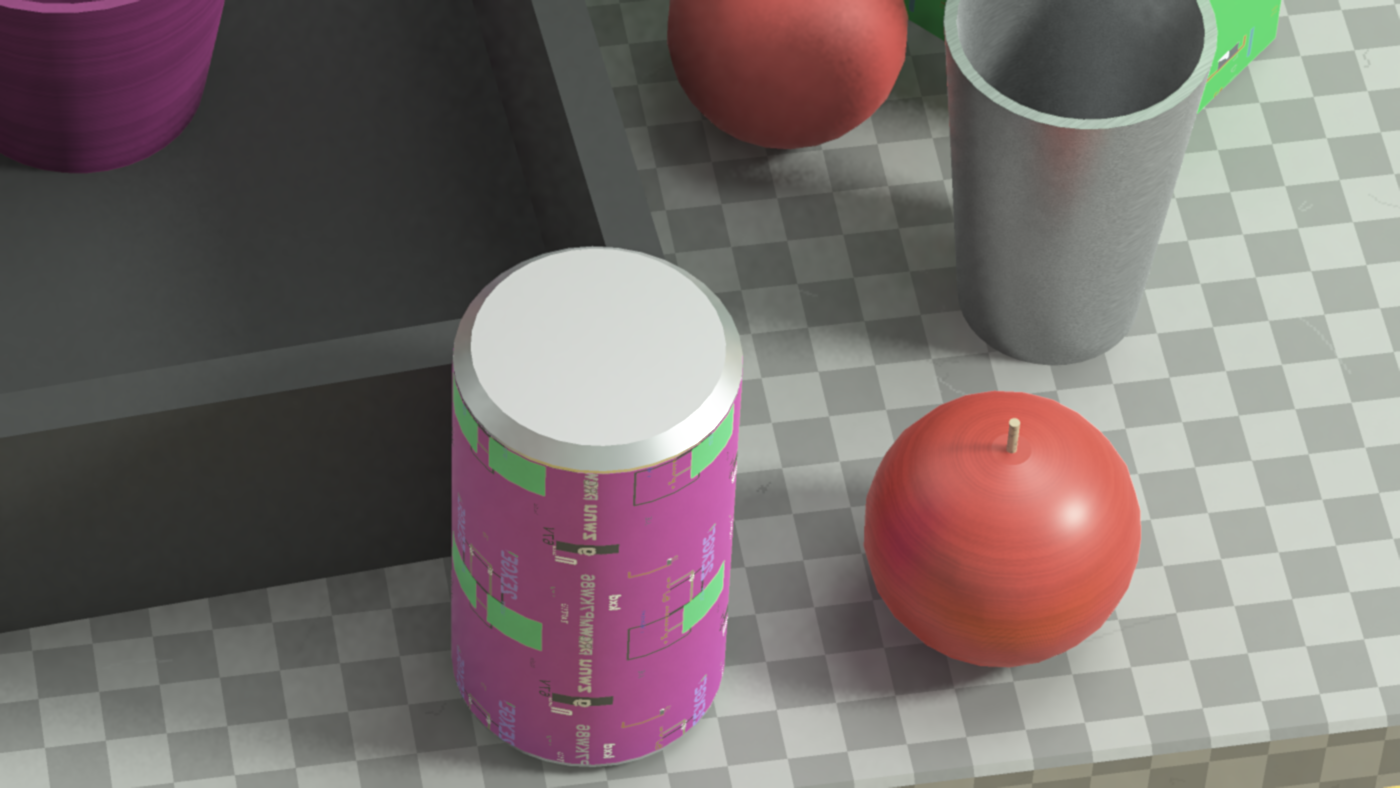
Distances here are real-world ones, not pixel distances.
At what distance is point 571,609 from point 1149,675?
0.159 meters

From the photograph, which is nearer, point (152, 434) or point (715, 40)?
point (152, 434)

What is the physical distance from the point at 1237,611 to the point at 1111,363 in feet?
0.271

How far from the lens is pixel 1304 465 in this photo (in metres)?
1.532

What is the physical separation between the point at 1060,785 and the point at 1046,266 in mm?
131

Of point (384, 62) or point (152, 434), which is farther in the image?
point (384, 62)

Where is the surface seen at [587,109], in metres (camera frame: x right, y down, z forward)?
(-0.028, -0.070, 1.498)

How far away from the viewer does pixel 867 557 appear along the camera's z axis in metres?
1.474

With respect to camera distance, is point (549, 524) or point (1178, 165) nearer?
point (549, 524)

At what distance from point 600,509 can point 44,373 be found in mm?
208

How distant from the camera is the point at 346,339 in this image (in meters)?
1.450

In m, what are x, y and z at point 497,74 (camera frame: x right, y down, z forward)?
(-0.053, -0.083, 1.595)

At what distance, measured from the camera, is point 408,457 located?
1.470 m

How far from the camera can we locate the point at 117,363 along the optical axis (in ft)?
5.038

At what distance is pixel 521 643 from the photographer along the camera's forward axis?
1430 millimetres

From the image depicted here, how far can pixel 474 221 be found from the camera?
156.9cm

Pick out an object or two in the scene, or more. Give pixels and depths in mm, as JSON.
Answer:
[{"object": "cup", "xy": [1066, 182], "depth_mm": 1483}]

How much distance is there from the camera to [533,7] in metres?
1.519
